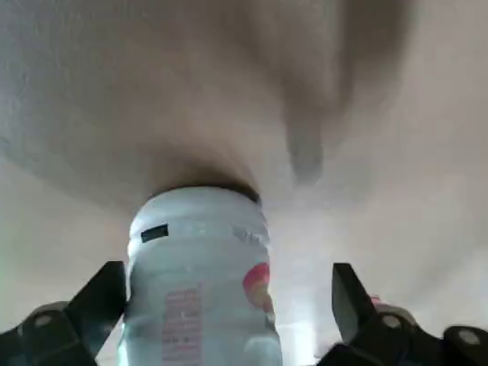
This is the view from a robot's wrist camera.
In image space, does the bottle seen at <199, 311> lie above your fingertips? no
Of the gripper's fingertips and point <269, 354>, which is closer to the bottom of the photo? point <269, 354>
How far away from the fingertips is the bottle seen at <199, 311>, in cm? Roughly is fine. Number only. 4
